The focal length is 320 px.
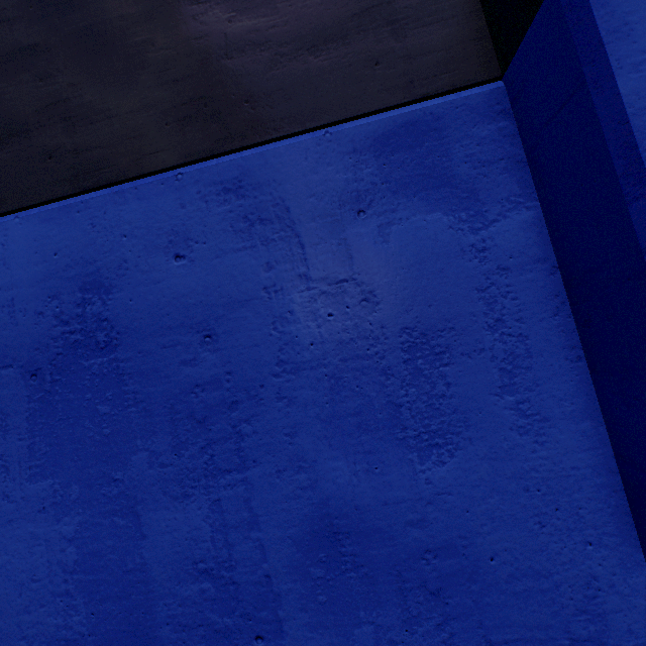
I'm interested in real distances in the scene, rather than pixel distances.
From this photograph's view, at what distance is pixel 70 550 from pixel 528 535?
2.33 metres

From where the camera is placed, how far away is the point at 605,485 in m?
1.49

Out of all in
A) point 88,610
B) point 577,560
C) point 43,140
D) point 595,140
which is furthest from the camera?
point 43,140

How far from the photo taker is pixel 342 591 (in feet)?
5.15

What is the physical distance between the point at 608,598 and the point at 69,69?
13.2ft

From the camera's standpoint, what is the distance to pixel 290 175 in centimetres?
178

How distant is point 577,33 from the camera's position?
121 cm

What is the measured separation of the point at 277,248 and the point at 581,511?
1941 millimetres

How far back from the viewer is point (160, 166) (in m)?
1.87

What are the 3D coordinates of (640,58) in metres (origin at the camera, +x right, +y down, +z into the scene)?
(1.13, -0.94, 1.15)

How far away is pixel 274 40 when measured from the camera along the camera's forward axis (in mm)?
1858

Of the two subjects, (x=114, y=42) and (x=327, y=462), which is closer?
(x=327, y=462)

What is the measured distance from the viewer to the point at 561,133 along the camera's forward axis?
138 cm

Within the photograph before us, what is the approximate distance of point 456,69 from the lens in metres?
1.73

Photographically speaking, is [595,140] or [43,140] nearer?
[595,140]

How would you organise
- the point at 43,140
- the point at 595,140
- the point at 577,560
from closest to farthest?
the point at 595,140 → the point at 577,560 → the point at 43,140

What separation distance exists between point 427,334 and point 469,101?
1.26 meters

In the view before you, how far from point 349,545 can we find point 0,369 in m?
2.17

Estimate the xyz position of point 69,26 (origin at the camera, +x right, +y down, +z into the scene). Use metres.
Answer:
(-1.58, -1.85, 2.02)

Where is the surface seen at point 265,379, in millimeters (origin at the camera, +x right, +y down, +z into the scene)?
(-300, 294, 1697)

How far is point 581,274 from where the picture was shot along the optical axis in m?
1.45

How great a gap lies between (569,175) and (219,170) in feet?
5.64

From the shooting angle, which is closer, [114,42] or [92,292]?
[92,292]
